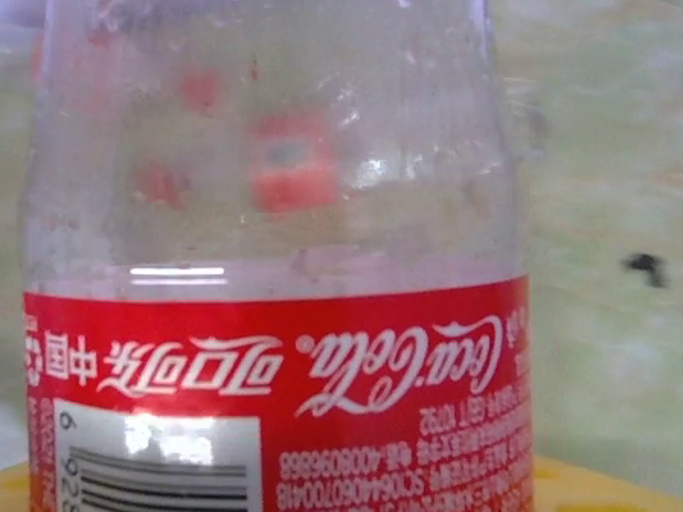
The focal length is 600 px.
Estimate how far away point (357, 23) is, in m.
0.065
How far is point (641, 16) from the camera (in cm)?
37.8
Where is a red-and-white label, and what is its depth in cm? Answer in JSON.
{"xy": [282, 451], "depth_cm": 5.1}
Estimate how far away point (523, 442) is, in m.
0.063
